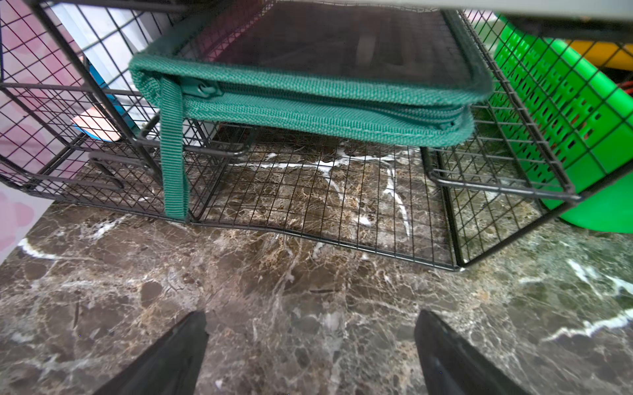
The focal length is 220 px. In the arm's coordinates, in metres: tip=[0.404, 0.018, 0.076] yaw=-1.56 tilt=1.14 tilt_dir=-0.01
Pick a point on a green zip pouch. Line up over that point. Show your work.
Green zip pouch: at (308, 102)
Going straight down, the gripper lands at: (307, 343)
Error right in the image ≈ -0.001 m
Error up in the image ≈ 0.089 m
Image right, in the arm's axes = (cos(yaw), sin(yaw)) = (cos(-1.56), sin(-1.56)) = (0.011, -1.000)
Image up, in the arm's axes = (-sin(yaw), cos(yaw)) = (1.000, 0.011)
Move = error right × image right + error up × image up = -0.001 × (0.011, -1.000) + 0.089 × (1.000, 0.011) = (0.089, 0.002) m
Target = tip + move = (0.404, 0.018) + (0.089, 0.002) = (0.493, 0.020) m
Length of the move = √(0.089² + 0.002²) = 0.089 m
Lined up before the move (within 0.02 m)? 0.089 ≥ 0.02, so no
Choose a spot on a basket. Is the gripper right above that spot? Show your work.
Basket: at (561, 113)
Going straight down, the gripper lands at: (307, 343)
Error right in the image ≈ 0.189 m
Error up in the image ≈ 0.128 m
Image right, in the arm's axes = (cos(yaw), sin(yaw)) = (cos(-1.56), sin(-1.56)) = (0.011, -1.000)
Image up, in the arm's axes = (-sin(yaw), cos(yaw)) = (1.000, 0.011)
Move = error right × image right + error up × image up = 0.189 × (0.011, -1.000) + 0.128 × (1.000, 0.011) = (0.130, -0.188) m
Target = tip + move = (0.404, 0.018) + (0.130, -0.188) = (0.534, -0.170) m
Length of the move = √(0.130² + (-0.188)²) = 0.229 m
Lined up (within 0.02 m)? 0.229 ≥ 0.02, so no
